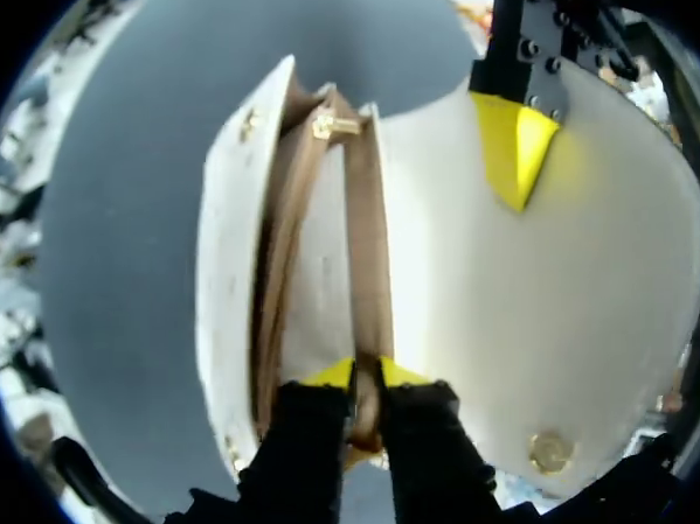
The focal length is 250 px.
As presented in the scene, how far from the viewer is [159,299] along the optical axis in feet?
0.54

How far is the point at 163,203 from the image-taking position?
0.17m

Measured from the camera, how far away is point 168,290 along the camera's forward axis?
16.8 cm

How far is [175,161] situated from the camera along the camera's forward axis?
17.0 cm

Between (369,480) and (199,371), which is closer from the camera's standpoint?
(199,371)

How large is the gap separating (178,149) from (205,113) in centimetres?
4.4

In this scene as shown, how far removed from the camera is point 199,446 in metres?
0.16

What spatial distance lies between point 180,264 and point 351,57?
30.1cm

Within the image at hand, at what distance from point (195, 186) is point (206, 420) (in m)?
0.21

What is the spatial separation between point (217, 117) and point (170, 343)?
0.21m

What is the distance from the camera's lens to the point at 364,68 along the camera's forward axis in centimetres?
24.4

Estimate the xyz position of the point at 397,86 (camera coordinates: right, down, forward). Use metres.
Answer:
(0.058, -0.229, 0.262)

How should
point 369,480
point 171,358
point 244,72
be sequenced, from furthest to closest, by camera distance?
point 369,480, point 244,72, point 171,358

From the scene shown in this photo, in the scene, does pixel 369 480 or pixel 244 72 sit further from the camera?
pixel 369 480

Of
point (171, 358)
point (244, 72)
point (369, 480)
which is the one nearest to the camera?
point (171, 358)

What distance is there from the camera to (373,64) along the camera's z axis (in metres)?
0.25

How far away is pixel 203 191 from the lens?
0.18 meters

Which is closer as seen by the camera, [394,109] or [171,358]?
[171,358]

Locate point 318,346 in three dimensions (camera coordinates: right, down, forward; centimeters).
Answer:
(-1.8, 4.7, 13.5)

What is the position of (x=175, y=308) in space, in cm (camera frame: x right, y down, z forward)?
(-14.7, 3.8, 17.0)

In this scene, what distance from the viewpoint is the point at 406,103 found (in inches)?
10.44

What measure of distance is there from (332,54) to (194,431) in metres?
0.44

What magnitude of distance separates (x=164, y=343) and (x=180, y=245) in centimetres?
8.6
